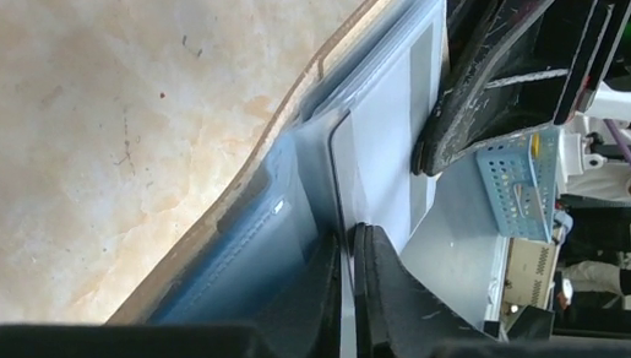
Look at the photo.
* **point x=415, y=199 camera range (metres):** 0.18
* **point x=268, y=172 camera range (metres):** 0.11
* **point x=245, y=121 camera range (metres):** 0.35
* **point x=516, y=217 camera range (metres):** 0.84
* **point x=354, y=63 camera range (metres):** 0.12
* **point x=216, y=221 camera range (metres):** 0.10
